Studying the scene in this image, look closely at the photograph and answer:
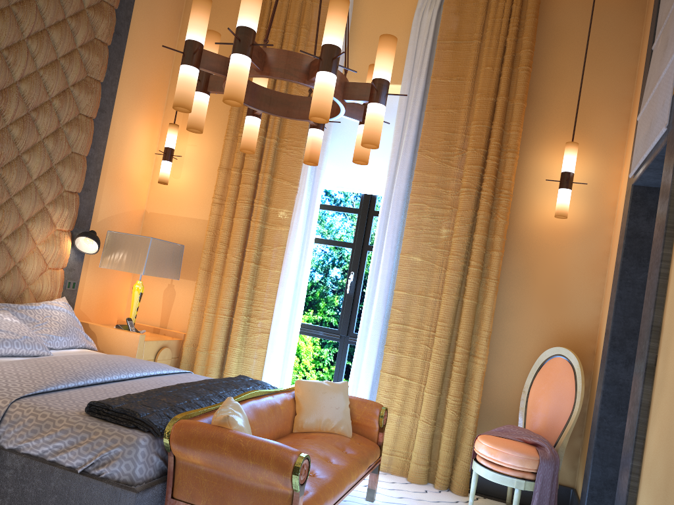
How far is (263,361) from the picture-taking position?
15.4ft

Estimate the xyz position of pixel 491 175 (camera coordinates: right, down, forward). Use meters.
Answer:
(1.12, -0.64, 4.23)

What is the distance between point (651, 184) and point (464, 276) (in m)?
1.40

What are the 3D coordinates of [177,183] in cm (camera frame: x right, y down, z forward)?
(-144, -73, 527)

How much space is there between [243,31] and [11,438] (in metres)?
1.99

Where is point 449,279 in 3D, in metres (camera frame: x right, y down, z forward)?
(0.81, 0.10, 4.23)

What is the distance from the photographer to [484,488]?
4206 mm

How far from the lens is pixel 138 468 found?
2.35m

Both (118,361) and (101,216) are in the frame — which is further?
(101,216)

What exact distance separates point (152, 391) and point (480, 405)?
8.04 feet

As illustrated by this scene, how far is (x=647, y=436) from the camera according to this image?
89.8 inches

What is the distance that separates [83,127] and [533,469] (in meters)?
3.90

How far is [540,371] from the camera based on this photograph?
13.4 feet

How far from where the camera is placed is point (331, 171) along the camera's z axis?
5069 mm

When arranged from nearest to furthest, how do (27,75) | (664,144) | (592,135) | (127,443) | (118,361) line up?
(127,443) → (664,144) → (118,361) → (27,75) → (592,135)

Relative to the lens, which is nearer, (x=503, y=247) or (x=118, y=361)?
(x=118, y=361)

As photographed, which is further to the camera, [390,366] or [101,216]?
[101,216]

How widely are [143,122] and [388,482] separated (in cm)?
362

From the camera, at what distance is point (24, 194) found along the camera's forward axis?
3961mm

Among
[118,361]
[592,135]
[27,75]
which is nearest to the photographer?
[118,361]

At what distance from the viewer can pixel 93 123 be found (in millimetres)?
4511

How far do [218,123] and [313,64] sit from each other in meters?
2.79

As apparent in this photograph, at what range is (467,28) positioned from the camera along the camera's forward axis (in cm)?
446
